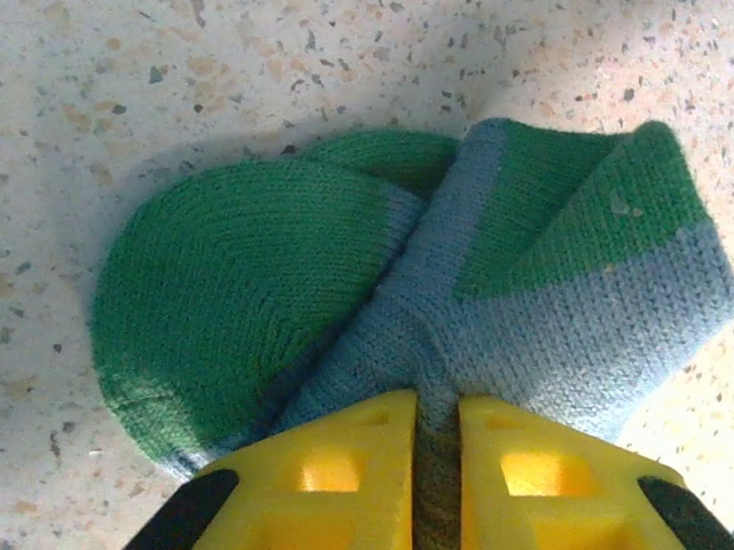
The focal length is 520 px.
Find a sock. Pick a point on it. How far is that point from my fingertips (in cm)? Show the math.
Where the fingertips would meet: pixel (435, 419), depth ≈ 9.3 cm
Sock: pixel (560, 276), depth ≈ 8.3 cm
Forward = object depth - fingertip depth = 8.3 - 9.3 = -1.0 cm
Right of the fingertips ≈ 2.0 cm
Down from the fingertips ≈ -2.7 cm
Straight-line distance = √(forward² + right² + down²) = √((-1.0)² + 2.0² + (-2.7)²) = 3.5 cm
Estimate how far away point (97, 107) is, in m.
0.089
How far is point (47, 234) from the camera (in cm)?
9.0
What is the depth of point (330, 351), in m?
0.096
